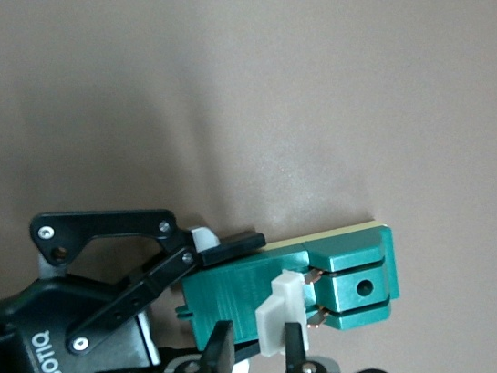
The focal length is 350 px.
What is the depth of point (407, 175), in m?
0.223
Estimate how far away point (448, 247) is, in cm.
23.5
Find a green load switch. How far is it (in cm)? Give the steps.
Location: (244, 278)
Edge pixels: (178, 314), (395, 267)
Apparent size = sqrt((395 - 178)**2 + (314 - 267)**2) = 222 px
Actual size ~ 12.3 cm
Depth = focal length * actual size / apparent size = 350 * 12.3 / 222 = 19.4 cm
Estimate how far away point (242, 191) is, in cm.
20.8
